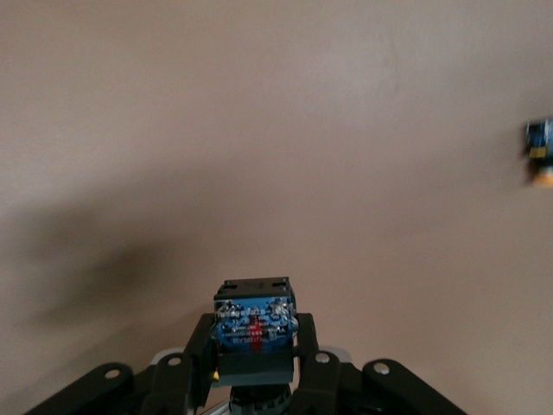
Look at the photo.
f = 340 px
Does point (x=73, y=328) or the button located at (x=255, y=327) sit farther from the camera?
Point (x=73, y=328).
how far is point (x=47, y=352) from the button located at (x=255, y=327) in real life
I need it in cm.
~44.7 cm.
As seen in the photo, which lies farther from the camera: point (x=198, y=333) or point (x=334, y=292)?
Point (x=334, y=292).
need distance point (x=492, y=244) to point (x=117, y=105)
I need it in cm.
~50.3 cm.
